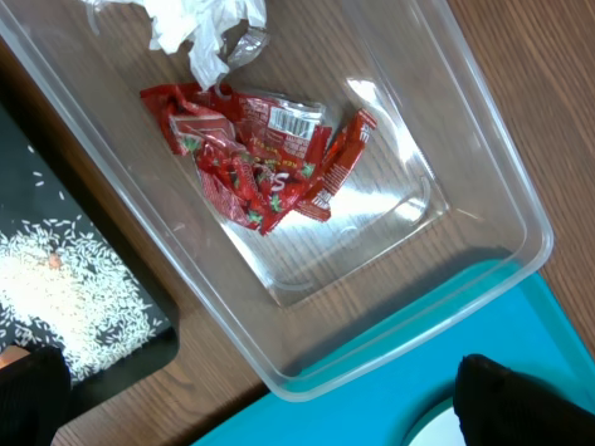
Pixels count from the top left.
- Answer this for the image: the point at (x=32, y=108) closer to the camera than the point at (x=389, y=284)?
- Yes
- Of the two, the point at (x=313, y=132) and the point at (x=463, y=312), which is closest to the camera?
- The point at (x=463, y=312)
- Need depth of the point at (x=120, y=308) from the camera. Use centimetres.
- About 32.0 cm
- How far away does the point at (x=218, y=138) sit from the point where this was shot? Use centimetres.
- About 26.5 cm
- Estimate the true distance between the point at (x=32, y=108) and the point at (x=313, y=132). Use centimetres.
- About 20.6 cm
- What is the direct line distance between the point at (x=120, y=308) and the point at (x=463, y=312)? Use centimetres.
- About 25.2 cm
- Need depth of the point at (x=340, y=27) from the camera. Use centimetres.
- About 29.0 cm
